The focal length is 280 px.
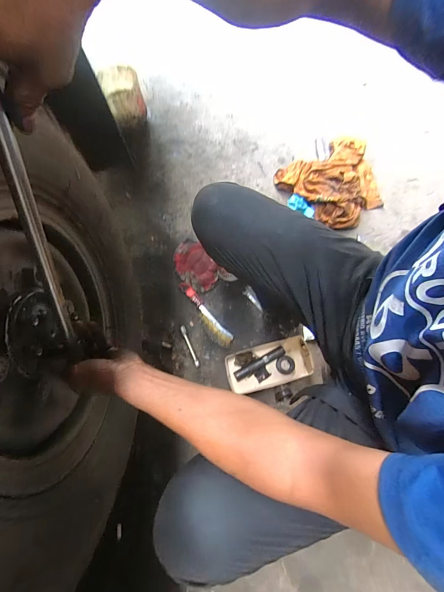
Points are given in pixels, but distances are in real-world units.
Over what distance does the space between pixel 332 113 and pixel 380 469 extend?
1305 millimetres

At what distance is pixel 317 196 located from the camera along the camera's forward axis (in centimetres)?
88.6

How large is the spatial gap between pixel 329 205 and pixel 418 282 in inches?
28.10

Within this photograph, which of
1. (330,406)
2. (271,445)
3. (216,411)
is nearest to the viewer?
(271,445)

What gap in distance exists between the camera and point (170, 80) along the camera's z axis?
0.994 m

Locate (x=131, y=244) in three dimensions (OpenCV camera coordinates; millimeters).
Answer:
(-290, -166, 911)

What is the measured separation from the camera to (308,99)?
1.064 metres

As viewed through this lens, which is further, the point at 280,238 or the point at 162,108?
the point at 162,108

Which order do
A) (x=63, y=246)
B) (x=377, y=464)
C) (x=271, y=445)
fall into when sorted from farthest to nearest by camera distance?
(x=63, y=246) → (x=271, y=445) → (x=377, y=464)

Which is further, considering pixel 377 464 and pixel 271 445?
pixel 271 445

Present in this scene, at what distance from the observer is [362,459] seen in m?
0.236

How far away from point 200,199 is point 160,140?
0.758 metres

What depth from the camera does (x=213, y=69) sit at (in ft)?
3.088

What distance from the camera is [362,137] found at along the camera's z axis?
1185 millimetres

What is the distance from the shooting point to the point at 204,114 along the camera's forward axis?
1079mm

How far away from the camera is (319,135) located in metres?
1.227

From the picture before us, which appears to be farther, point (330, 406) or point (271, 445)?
point (330, 406)

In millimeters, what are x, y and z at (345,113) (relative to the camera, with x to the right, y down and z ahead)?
(495, -736, 1138)

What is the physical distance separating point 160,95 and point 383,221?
3.127ft

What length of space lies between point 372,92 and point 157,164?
0.866m

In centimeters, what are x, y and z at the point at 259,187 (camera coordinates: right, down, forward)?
(12.6, -37.0, 96.6)

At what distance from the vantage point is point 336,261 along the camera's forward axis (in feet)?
1.483

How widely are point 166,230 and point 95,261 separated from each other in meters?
0.399
